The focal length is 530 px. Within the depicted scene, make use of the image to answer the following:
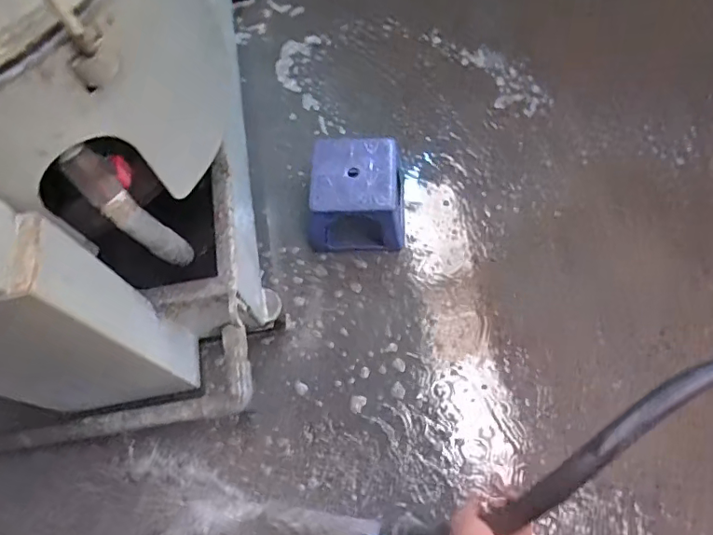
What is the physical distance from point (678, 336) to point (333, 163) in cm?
95.0

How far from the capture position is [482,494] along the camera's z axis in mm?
1214

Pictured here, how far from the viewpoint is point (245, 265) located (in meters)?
1.295

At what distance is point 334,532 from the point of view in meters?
0.856

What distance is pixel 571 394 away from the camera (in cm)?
127.8

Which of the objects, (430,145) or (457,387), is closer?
(457,387)

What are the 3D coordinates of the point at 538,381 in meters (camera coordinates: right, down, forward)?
(0.447, 0.281, 1.292)

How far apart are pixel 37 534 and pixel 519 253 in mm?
1366

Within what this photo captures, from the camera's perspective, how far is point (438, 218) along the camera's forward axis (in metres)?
1.454

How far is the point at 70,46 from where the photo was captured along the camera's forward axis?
2.047 feet

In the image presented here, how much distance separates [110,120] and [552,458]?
44.99 inches

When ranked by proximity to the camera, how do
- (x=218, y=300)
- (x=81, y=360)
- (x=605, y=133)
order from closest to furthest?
(x=81, y=360) < (x=218, y=300) < (x=605, y=133)

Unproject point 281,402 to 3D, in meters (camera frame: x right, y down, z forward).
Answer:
(-0.186, 0.332, 1.295)

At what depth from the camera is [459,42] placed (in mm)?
1681

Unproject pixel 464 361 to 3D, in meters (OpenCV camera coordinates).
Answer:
(0.270, 0.234, 1.312)

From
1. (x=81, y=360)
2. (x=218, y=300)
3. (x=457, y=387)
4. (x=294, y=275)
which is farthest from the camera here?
(x=294, y=275)

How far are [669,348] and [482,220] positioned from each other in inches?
22.14

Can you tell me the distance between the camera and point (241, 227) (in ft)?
4.632

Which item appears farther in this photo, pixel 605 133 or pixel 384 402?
pixel 605 133

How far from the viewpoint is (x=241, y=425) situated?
128.3 centimetres

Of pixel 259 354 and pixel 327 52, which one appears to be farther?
pixel 327 52

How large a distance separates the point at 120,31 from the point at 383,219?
2.498 feet

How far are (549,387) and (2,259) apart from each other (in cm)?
114.9
